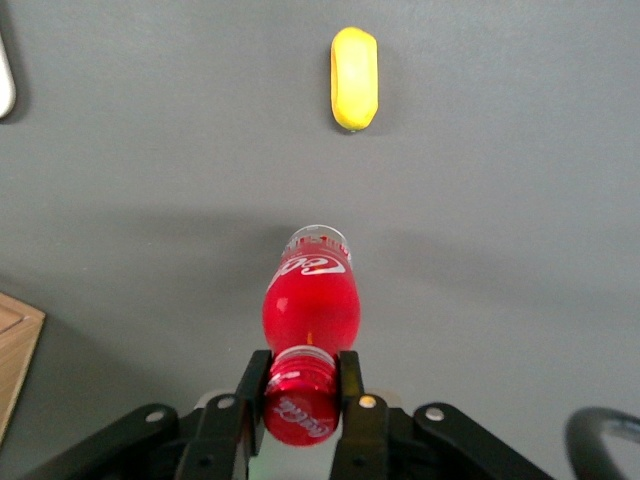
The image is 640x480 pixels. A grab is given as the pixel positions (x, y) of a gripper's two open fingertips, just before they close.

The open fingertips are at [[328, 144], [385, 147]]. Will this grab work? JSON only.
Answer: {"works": false, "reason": "misses"}

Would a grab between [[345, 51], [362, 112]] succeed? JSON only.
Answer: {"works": false, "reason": "too_narrow"}

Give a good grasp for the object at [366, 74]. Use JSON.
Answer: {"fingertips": [[322, 84], [387, 83]]}

